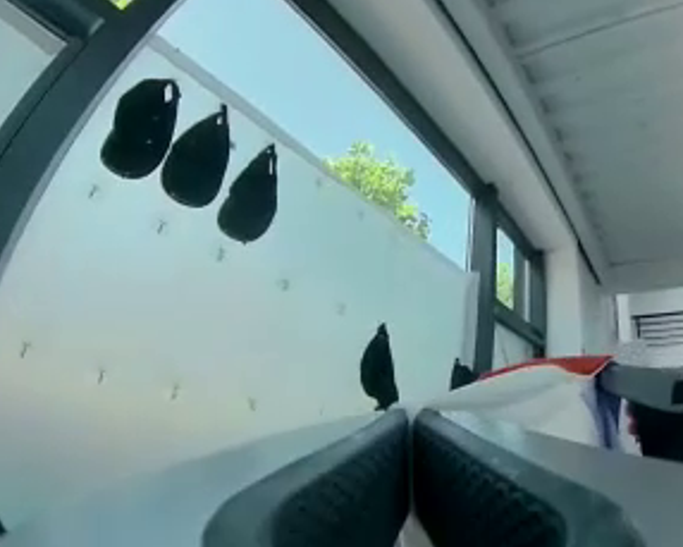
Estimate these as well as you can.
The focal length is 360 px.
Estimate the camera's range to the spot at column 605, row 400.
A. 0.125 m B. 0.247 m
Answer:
B.
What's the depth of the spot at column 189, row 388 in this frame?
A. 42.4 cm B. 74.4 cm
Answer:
B.
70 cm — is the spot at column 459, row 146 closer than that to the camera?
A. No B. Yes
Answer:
A.
